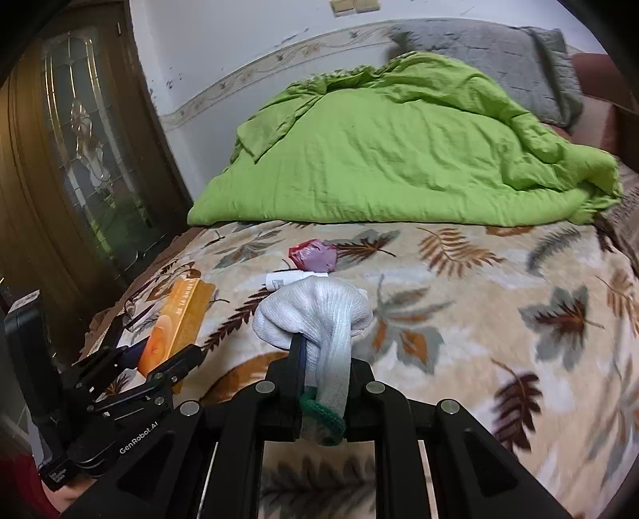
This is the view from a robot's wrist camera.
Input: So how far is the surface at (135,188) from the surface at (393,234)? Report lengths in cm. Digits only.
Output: 109.0
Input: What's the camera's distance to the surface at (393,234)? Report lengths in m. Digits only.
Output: 0.442
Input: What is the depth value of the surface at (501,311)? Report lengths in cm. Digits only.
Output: 23.8
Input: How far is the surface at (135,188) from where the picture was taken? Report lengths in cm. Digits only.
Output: 84.3
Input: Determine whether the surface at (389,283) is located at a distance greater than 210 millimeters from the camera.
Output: yes
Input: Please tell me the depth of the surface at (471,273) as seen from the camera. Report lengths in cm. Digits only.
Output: 29.7
